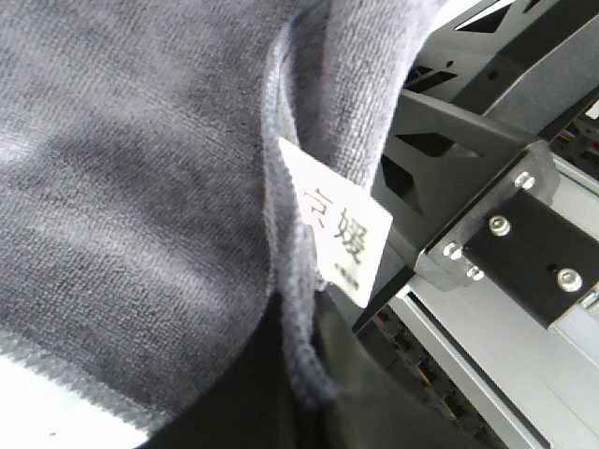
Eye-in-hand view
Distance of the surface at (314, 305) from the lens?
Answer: 10.6 centimeters
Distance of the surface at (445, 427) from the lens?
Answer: 6.4 centimeters
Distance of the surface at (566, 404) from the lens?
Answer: 29.6 centimeters
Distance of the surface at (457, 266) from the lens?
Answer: 26.7 centimeters
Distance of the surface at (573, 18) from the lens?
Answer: 27.4 centimeters
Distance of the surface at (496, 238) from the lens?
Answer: 24.8 centimeters
